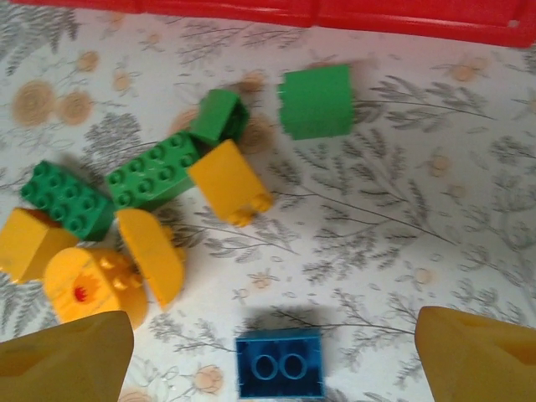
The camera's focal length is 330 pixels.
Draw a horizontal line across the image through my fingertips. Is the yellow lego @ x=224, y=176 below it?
No

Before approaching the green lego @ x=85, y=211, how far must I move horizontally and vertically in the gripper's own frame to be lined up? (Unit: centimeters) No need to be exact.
12 centimetres to the left / 3 centimetres down

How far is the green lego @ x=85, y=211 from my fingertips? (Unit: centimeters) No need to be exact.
Approximately 18 centimetres

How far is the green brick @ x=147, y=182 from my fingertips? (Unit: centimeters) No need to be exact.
Approximately 15 centimetres

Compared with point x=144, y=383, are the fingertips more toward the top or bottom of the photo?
Top

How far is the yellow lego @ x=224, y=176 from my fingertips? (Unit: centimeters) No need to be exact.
Approximately 11 centimetres

